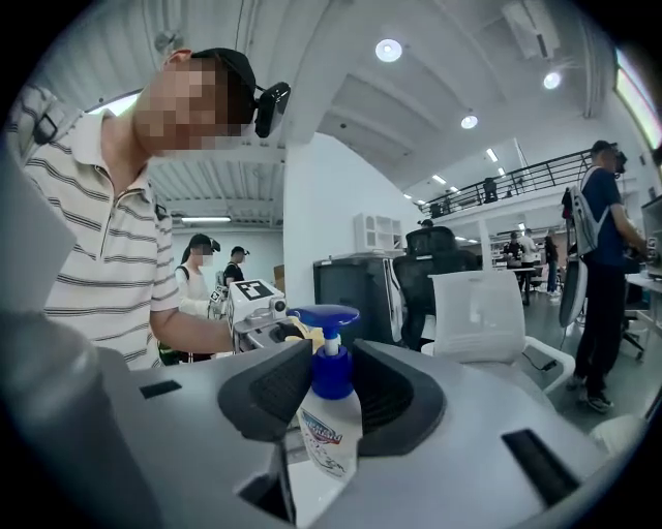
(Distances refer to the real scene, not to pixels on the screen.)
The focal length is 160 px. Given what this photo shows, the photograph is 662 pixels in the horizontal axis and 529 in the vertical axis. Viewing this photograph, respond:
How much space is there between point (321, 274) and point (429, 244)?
915 mm

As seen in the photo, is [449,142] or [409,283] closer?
[409,283]

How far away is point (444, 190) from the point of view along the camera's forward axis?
479.0cm

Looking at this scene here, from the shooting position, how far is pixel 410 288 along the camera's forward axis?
3.086ft

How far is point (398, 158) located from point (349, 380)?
662.5 centimetres

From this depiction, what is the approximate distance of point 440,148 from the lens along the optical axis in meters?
3.783

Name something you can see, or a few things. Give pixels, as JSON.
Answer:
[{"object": "soap dispenser", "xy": [328, 417]}]

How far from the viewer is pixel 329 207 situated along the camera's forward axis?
241.3 cm

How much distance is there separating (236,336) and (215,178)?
121.71 inches

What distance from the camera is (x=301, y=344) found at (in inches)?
3.71

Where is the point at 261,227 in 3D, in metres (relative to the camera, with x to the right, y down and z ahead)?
(-1.959, -1.017, 4.072)

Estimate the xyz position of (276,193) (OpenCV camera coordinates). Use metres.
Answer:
(-1.134, -1.457, 2.966)

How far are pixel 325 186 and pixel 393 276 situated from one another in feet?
6.181

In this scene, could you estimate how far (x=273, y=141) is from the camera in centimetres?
157.3

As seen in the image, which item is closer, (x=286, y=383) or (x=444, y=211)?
(x=286, y=383)

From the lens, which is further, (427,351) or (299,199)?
(299,199)

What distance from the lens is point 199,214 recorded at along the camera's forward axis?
2.798m

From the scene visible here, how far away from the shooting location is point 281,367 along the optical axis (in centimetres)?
6.9
